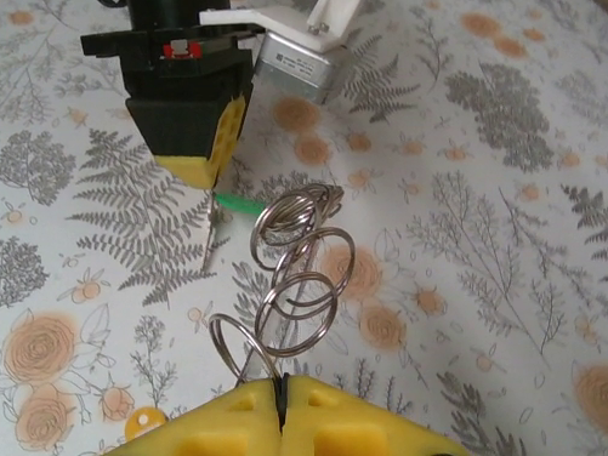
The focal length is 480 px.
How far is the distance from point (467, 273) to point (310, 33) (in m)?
0.19

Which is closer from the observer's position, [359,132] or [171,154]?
[171,154]

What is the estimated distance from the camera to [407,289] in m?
0.32

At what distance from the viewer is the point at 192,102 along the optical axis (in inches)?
10.07

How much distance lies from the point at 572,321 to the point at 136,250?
0.950 feet

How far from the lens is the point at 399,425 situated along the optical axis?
0.07 m

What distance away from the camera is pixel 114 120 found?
1.195ft

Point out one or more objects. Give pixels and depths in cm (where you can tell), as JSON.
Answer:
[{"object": "green key", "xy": [243, 206], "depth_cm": 31.8}, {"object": "keyring", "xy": [301, 283]}]

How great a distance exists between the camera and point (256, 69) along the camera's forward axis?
23.6 cm

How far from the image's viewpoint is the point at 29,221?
0.31 meters

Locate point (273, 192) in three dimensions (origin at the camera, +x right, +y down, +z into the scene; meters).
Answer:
(-0.023, -0.026, 0.345)

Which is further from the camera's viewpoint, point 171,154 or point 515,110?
point 515,110

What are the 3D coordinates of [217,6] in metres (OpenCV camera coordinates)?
(-0.046, -0.118, 0.248)

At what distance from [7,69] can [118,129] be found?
0.12 m

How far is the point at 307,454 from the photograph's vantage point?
6.5cm

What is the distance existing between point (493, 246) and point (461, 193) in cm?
4.8

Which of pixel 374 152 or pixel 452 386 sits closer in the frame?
pixel 452 386

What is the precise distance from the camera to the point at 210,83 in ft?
0.83
